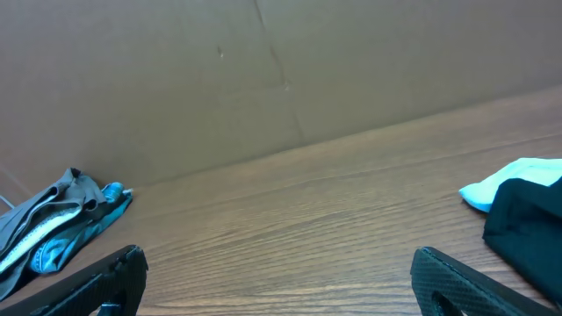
10 cm forward along the gripper axis — would that still leave it short of the light blue garment seen at (537, 170)?
yep
what sideways move puts the gripper in line with the light blue garment seen at (537, 170) in cm?
About 29.9 cm to the right, I think.
